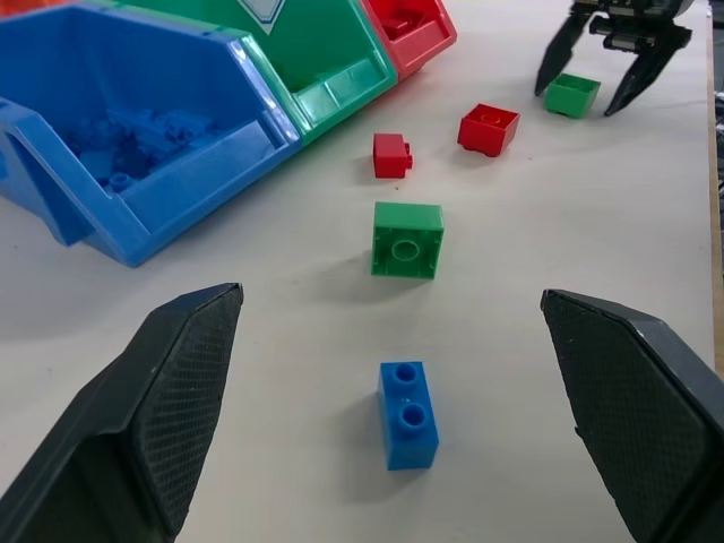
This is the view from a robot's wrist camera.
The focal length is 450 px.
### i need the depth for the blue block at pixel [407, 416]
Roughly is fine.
approx. 15cm

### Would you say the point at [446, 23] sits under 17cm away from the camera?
nope

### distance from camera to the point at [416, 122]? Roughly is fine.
approx. 34cm

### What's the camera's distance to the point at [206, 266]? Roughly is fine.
approx. 23cm

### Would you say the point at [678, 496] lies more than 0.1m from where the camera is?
nope

